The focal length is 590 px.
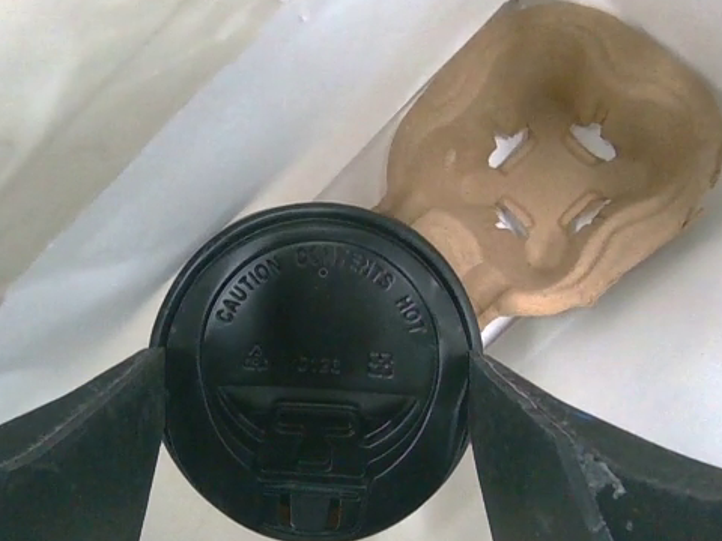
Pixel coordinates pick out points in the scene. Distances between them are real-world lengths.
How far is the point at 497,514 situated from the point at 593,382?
179 mm

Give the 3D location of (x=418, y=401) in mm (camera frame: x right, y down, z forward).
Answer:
(14, 32, 141)

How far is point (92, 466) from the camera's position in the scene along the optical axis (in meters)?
0.092

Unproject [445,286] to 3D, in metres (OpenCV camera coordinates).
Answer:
(0.021, 0.004, 0.146)

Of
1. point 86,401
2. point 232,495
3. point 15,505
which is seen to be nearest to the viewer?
point 15,505

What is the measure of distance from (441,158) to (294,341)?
0.171 m

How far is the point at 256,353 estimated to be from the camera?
5.62 inches

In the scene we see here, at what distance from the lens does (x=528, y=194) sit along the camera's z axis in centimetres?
27.7

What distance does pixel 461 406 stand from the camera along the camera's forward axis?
0.468 feet

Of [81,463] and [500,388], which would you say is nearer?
[81,463]

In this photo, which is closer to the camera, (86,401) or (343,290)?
(86,401)

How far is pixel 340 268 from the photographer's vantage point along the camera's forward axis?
0.145 m

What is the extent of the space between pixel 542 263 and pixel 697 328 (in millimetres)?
72

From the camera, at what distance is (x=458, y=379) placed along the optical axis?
0.470 ft

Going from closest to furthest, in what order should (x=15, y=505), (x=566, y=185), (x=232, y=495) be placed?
(x=15, y=505) < (x=232, y=495) < (x=566, y=185)

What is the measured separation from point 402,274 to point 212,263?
0.047 meters

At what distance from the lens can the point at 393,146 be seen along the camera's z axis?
0.975ft

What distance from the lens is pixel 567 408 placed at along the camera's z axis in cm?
10.6

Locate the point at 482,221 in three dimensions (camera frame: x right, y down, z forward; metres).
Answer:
(0.056, -0.023, 0.282)

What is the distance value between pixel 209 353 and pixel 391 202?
0.171m

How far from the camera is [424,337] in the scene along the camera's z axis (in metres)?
0.144

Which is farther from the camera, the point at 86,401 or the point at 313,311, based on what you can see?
the point at 313,311

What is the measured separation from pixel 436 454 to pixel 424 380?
0.058 feet
